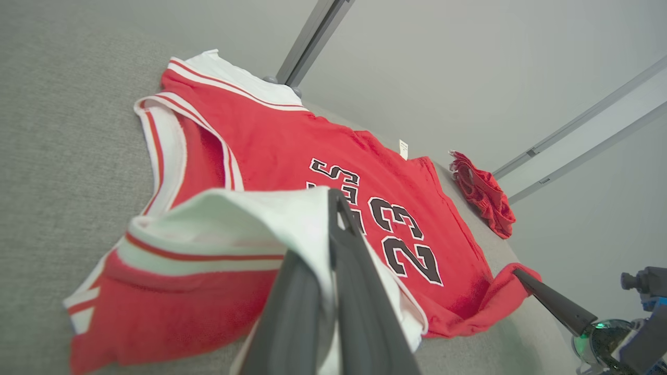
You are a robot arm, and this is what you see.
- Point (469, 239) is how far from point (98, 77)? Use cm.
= 47.5
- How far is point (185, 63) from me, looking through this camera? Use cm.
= 24.7
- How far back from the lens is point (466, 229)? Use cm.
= 40.6
